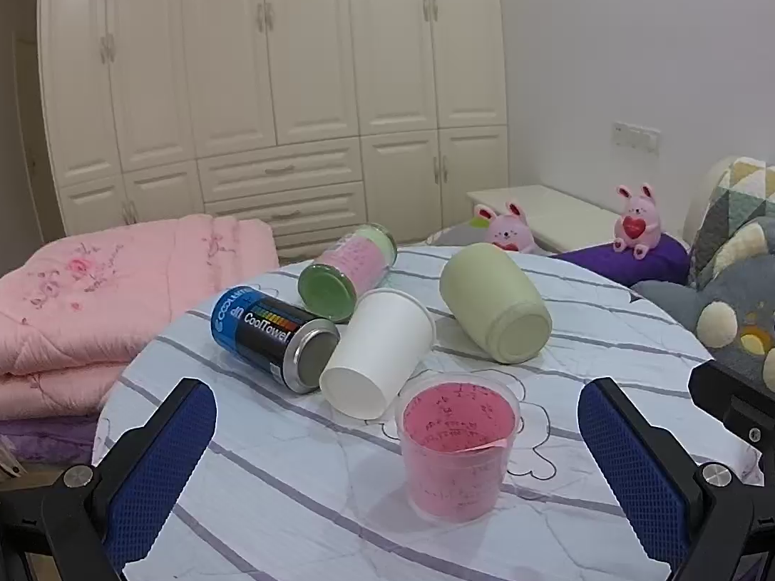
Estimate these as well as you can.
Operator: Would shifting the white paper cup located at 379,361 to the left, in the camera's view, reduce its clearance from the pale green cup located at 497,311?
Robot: No.
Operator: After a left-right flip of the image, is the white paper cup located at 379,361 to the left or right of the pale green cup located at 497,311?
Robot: Right.
